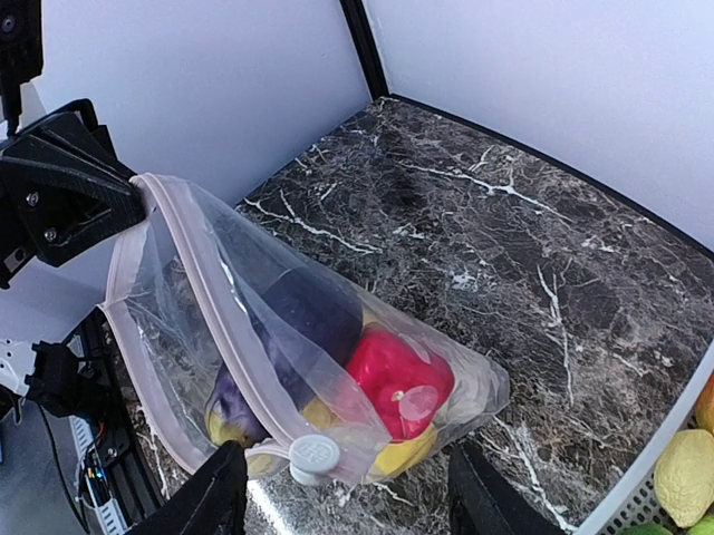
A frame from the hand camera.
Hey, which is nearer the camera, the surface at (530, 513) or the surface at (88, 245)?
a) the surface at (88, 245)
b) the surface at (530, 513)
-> b)
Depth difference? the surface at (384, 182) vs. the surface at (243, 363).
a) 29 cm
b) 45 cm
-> b)
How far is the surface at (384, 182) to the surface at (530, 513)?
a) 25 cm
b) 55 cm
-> b)
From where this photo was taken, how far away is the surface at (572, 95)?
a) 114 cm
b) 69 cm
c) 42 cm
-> c)
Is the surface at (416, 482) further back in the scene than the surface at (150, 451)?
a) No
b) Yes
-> a)
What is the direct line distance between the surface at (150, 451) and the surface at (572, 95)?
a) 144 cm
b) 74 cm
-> b)
